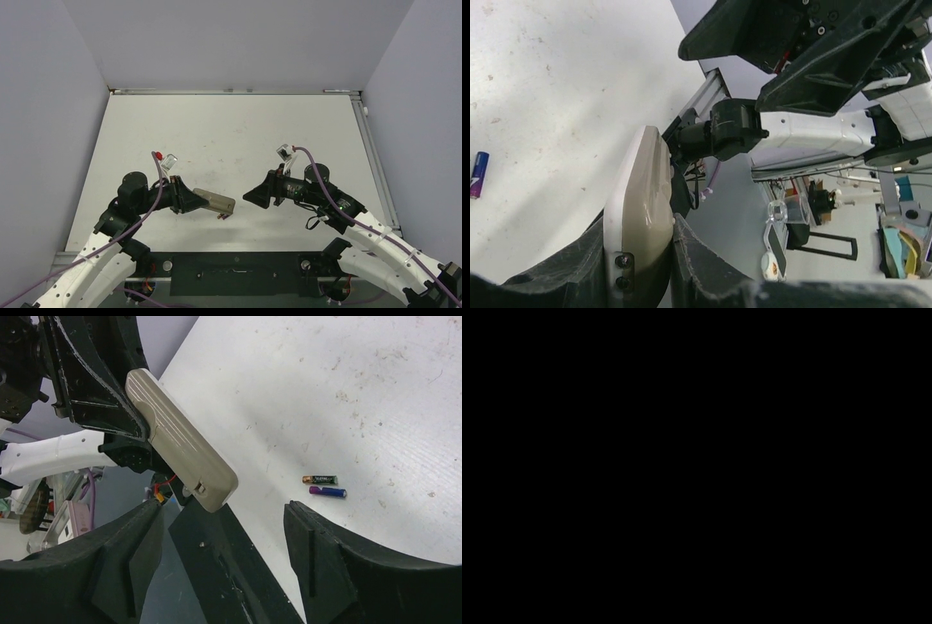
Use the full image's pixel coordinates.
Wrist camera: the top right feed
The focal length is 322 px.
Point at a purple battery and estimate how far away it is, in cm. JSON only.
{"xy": [478, 175], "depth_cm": 28.7}
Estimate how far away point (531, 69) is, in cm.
36.2
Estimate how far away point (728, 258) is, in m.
0.674
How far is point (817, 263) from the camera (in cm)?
258.6
